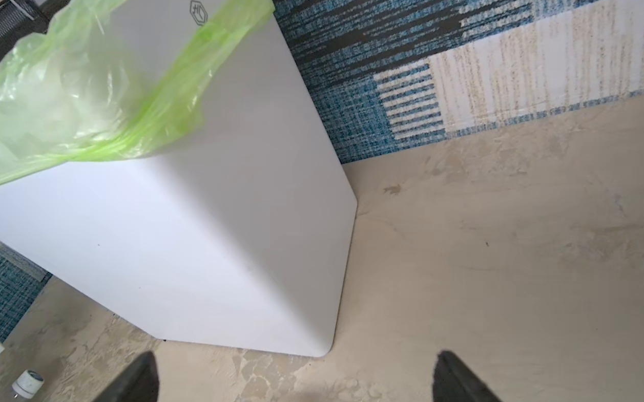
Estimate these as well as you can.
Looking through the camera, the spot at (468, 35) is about 0.395 metres away.
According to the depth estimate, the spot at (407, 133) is 0.501 metres from the camera.
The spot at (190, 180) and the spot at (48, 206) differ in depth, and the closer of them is the spot at (190, 180).
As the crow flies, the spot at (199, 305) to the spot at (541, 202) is 0.342 metres.
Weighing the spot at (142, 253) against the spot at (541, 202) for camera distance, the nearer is the spot at (142, 253).
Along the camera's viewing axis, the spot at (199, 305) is 0.316 metres out.
